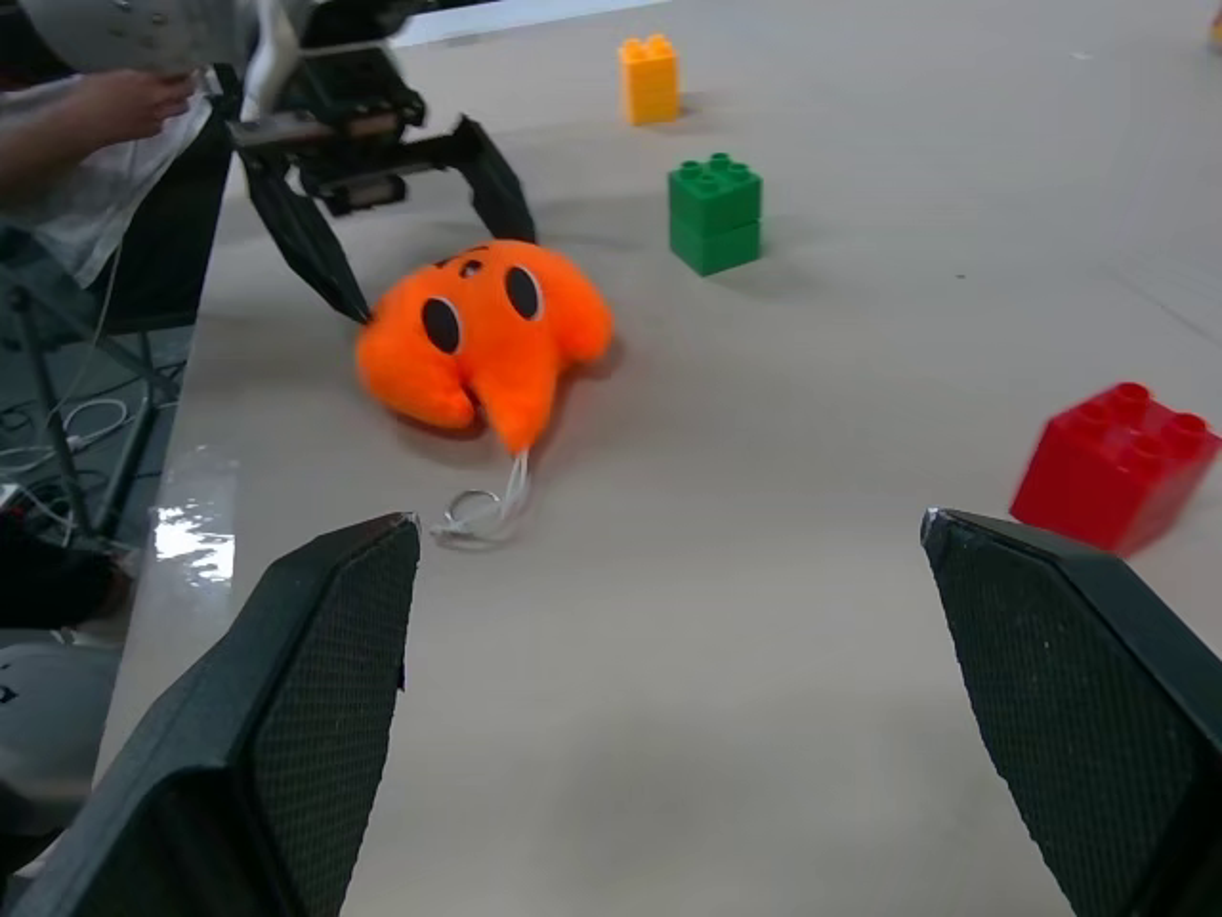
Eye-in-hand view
If a banner gradually covered the image from the top down, which of the toy near x=1117, y=467 or the green cube near x=718, y=191 would be hidden first?
The green cube.
To tow the toy near x=1117, y=467 farther from the green cube near x=718, y=191, which way should the robot drag it, left or right?
Right.
Does reaching the toy near x=1117, y=467 with the camera take a longer move than reaching the green cube near x=718, y=191?
No.
If a push sent the toy near x=1117, y=467 sliding toward the green cube near x=718, y=191, which direction would it head from the camera's viewpoint, right or left?
Left.
If a depth map placed the toy near x=1117, y=467 at the distance where the green cube near x=718, y=191 really is, would the mapped distance for the toy near x=1117, y=467 be too high or too low?
Too high.
If you swept your eyes up from the bottom edge of the picture, which of the green cube near x=718, y=191 or the toy near x=1117, y=467 would you come to first?
The toy.
